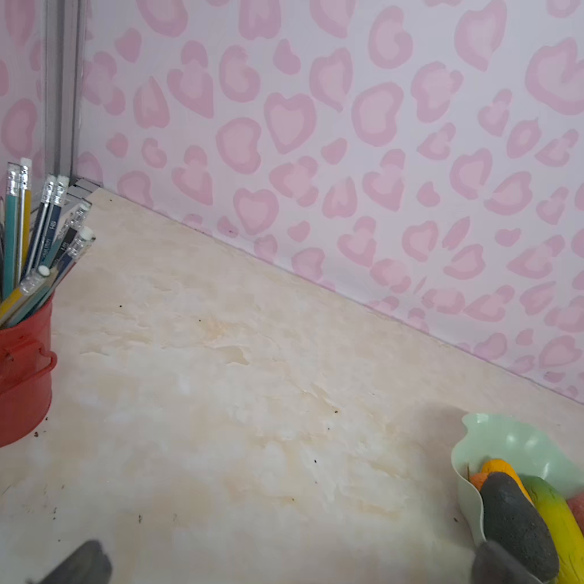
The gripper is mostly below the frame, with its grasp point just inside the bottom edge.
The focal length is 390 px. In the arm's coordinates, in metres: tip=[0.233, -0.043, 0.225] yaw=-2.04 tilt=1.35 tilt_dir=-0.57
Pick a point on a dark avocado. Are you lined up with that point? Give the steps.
Dark avocado: at (515, 528)
Where the gripper would land if lowered vertically: below the picture
Error right in the picture: about 0.294 m
Error up in the picture: about 0.123 m
Picture right, in the arm's axes = (cos(yaw), sin(yaw)) = (cos(-2.04), sin(-2.04)) = (-0.452, -0.892)
Picture up, in the arm's axes = (-sin(yaw), cos(yaw)) = (0.892, -0.452)
Move = error right * picture right + error up * picture up = 0.294 * (-0.452, -0.892) + 0.123 * (0.892, -0.452) = (-0.023, -0.318) m
Goal = tip + move = (0.233, -0.043) + (-0.023, -0.318) = (0.210, -0.361) m
Distance to move = sqrt((-0.023)^2 + (-0.318)^2) = 0.319 m
Lined up (within 0.02 m)? 0.319 >= 0.02, so no
